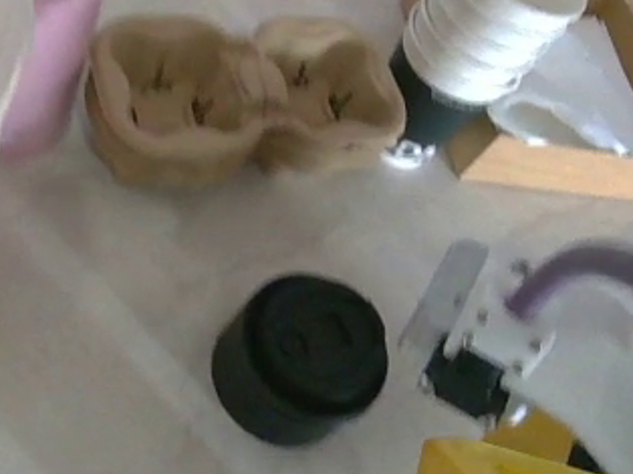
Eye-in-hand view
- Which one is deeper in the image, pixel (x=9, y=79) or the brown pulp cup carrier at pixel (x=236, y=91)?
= brown pulp cup carrier at pixel (x=236, y=91)
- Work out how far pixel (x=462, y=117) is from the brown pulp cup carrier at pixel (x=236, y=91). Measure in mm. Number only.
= 174
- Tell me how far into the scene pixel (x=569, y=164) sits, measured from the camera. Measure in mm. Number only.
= 662
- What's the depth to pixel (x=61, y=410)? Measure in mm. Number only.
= 430
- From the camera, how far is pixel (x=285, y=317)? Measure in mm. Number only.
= 445
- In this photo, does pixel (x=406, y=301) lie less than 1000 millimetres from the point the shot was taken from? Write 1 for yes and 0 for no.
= 1
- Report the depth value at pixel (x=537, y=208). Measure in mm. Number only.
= 681
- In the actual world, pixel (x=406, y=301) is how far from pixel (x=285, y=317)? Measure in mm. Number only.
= 150
